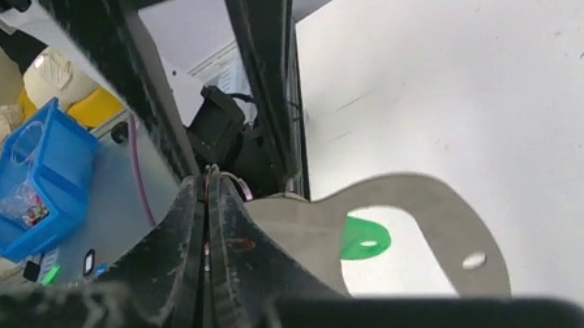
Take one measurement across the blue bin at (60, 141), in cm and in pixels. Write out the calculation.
Physical size ≈ 25.9 cm
Edge pixels: (17, 260), (64, 113)
Apparent size = sqrt((64 - 17)^2 + (260 - 113)^2) = 154 px
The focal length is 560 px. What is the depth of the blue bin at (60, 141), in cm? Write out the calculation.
Distance from the camera = focal length * physical size / apparent size = 560 * 25.9 / 154 = 94.2 cm
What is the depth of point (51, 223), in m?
0.88
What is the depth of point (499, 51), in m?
0.52
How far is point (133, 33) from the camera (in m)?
0.17
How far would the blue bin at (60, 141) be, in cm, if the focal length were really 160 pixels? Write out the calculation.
Distance from the camera = focal length * physical size / apparent size = 160 * 25.9 / 154 = 26.9 cm
